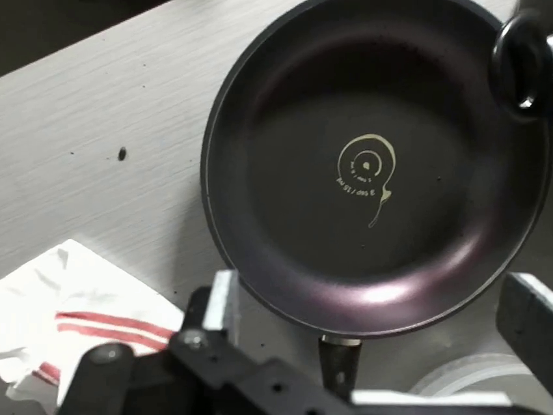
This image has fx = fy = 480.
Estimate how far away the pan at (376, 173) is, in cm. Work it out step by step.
True size ≈ 30.3 cm
Opposite edges: (272, 24), (478, 293)
Apparent size = √((478 − 272)² + (293 − 24)²) = 339 px
Depth = focal length × true size ÷ apparent size = 480 × 30.3 ÷ 339 = 42.9 cm
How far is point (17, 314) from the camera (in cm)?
46.0
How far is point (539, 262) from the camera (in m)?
0.513
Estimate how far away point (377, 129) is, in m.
0.451
